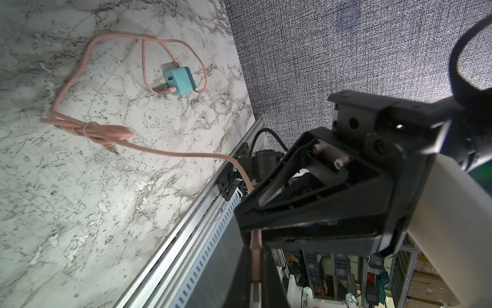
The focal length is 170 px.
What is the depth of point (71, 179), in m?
0.192
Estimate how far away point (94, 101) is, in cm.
21.4
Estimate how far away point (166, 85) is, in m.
0.313
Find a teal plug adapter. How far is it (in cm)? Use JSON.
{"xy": [179, 79], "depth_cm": 30.9}
